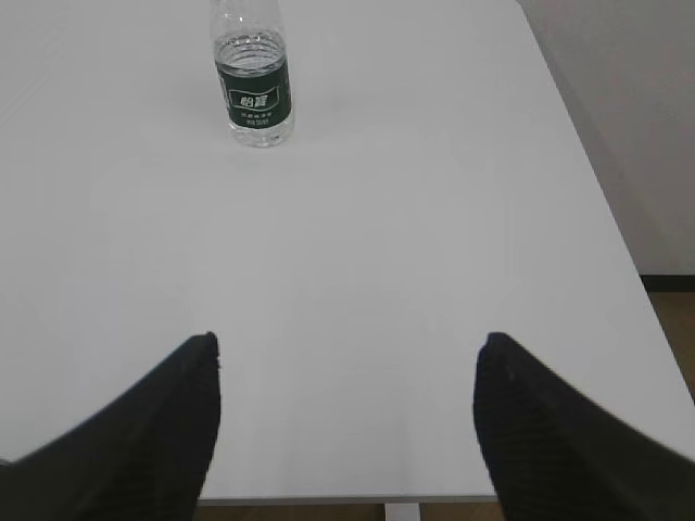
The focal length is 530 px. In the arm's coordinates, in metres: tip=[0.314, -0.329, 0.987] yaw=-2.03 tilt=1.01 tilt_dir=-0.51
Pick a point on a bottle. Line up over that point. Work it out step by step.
Bottle: pixel (253, 73)
Spot straight below the gripper: (306, 503)
Error right in the picture ≈ -0.051 m
Error up in the picture ≈ 0.300 m
Picture right, in the arm's axes = (cos(yaw), sin(yaw)) = (cos(-2.03), sin(-2.03)) = (-0.443, -0.896)
Picture up, in the arm's axes = (-sin(yaw), cos(yaw)) = (0.896, -0.443)
Move = error right · picture right + error up · picture up = -0.051 · (-0.443, -0.896) + 0.300 · (0.896, -0.443) = (0.291, -0.087) m
Target = tip + move = (0.314, -0.329) + (0.291, -0.087) = (0.605, -0.416) m
Length of the move = √(0.291² + (-0.087)²) = 0.304 m
Lined up before moving (within 0.02 m)? 0.304 ≥ 0.02, so no
